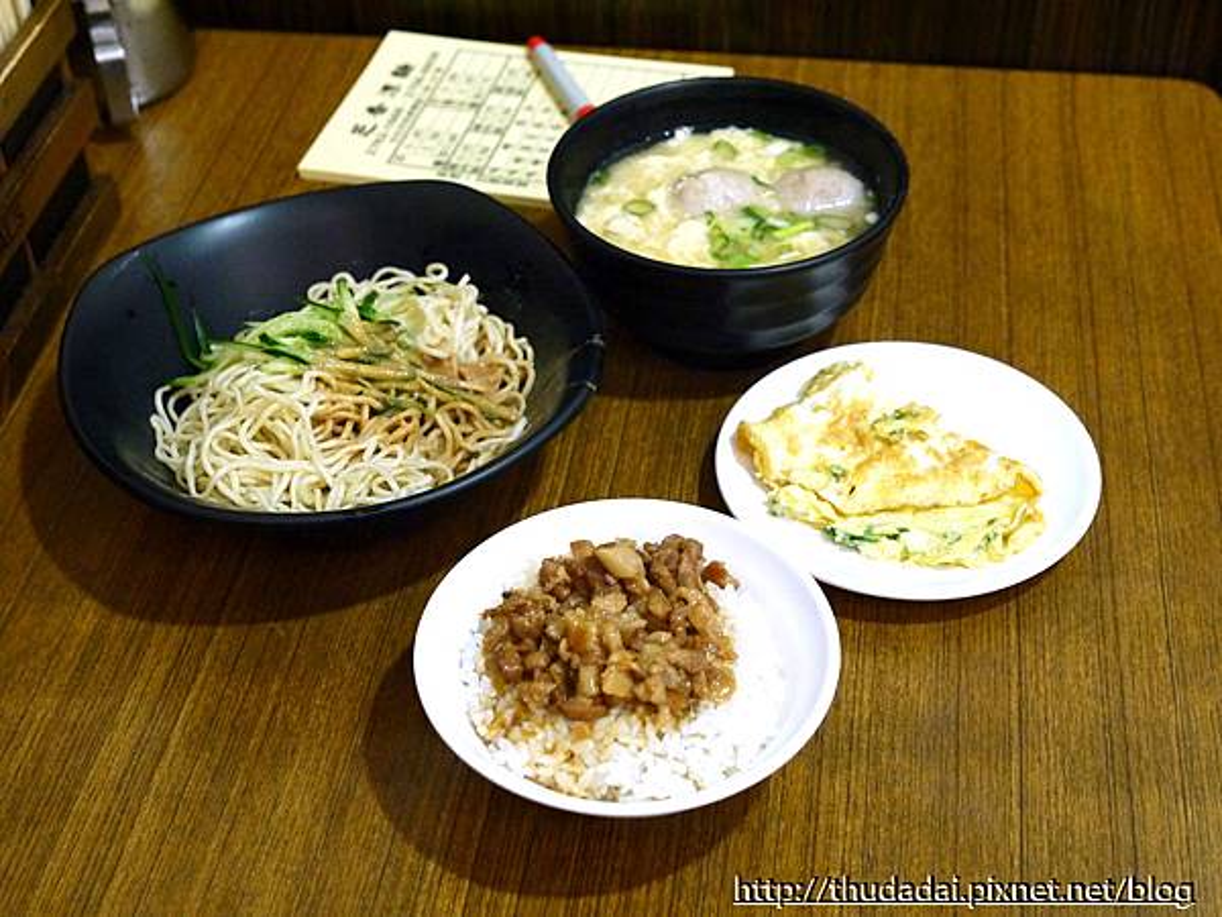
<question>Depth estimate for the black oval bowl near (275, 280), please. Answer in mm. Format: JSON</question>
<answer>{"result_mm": 821}</answer>
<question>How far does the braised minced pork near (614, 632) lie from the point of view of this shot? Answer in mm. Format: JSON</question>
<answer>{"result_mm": 667}</answer>
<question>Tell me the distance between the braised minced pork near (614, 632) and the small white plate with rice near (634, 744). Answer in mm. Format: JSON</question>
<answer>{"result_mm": 35}</answer>
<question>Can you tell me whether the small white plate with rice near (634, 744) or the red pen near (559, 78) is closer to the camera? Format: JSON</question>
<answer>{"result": "small white plate with rice"}</answer>
